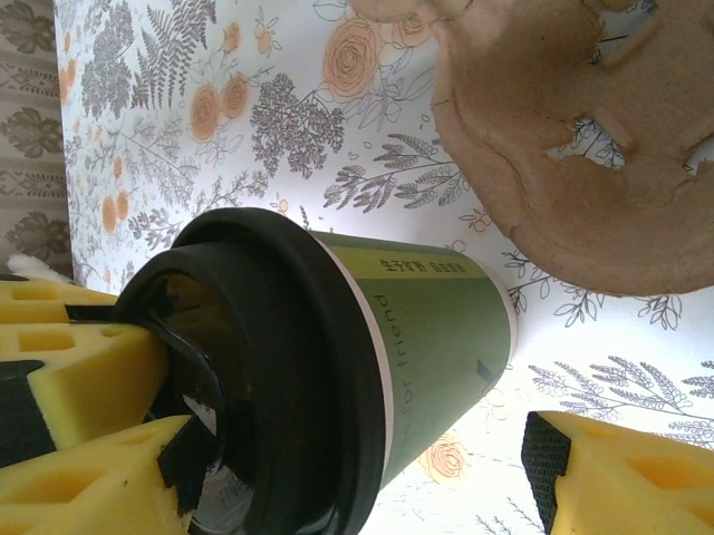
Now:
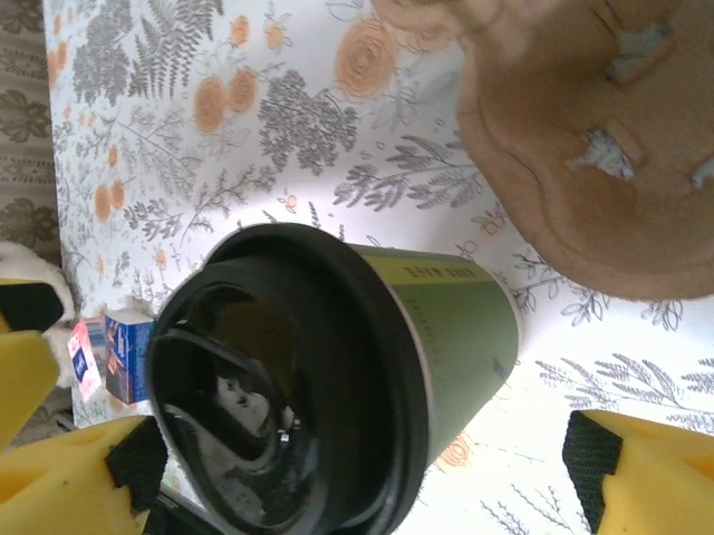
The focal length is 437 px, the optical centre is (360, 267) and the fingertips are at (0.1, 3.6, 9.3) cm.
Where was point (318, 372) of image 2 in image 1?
[257, 373]
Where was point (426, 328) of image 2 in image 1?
[393, 327]
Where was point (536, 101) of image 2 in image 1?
[516, 89]
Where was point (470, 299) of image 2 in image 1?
[454, 296]
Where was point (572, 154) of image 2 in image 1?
[556, 143]
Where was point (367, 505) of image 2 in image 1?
[321, 514]
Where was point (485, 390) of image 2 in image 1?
[467, 396]
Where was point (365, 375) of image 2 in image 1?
[312, 376]
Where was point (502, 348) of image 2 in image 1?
[490, 351]
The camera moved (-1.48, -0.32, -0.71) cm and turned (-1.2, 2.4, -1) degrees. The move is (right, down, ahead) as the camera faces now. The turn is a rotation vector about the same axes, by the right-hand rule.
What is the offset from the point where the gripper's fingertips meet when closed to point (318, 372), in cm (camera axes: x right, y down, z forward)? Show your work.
In image 1: (257, 373)
Lens distortion: small
Without the rotation = (257, 373) rotated by (1.2, -2.4, 1) degrees = (236, 362)
Disparity in x = 236 - 318 = -82 px
Pixels from centre = 236 - 360 = -124 px
Depth = (focal length · move right - pixels from centre · move ahead) / disparity = (437 · (-1.48) - (-124) · (-0.71)) / (-82) = (-646.76 - 88.04) / (-82) = -734.8 / (-82) = 9.0 cm
Right of the camera = (x - centre x) · depth / focal length = (318 - 360) · 9.0 / 437 = -0.9 cm
Down from the camera = (y - centre y) · depth / focal length = (372 - 267) · 9.0 / 437 = 2.2 cm
From the fingertips = (right, down, depth) - fingertips = (-0.9, 2.2, 9.0) - (0.1, 3.6, 9.3) = (-1.0, -1.4, -0.3) cm
Between the fingers? maybe
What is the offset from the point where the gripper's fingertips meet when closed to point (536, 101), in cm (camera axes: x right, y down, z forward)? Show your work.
In image 1: (516, 89)
Lens distortion: small
Without the rotation = (516, 89) rotated by (1.2, -2.4, 1) degrees = (500, 83)
Disparity in x = 500 - 536 = -36 px
Pixels from centre = 500 - 360 = 140 px
Depth = (focal length · move right - pixels from centre · move ahead) / disparity = (437 · (-1.48) - 140 · (-0.71)) / (-36) = (-646.76 - (-99.4)) / (-36) = -547.36 / (-36) = 15.2 cm
Right of the camera = (x - centre x) · depth / focal length = (536 - 360) · 15.2 / 437 = 6.1 cm
Down from the camera = (y - centre y) · depth / focal length = (101 - 267) · 15.2 / 437 = -5.8 cm
From the fingertips = (right, down, depth) - fingertips = (6.1, -5.8, 15.2) - (0.1, 3.6, 9.3) = (6.0, -9.4, 5.9) cm
Between the fingers? no
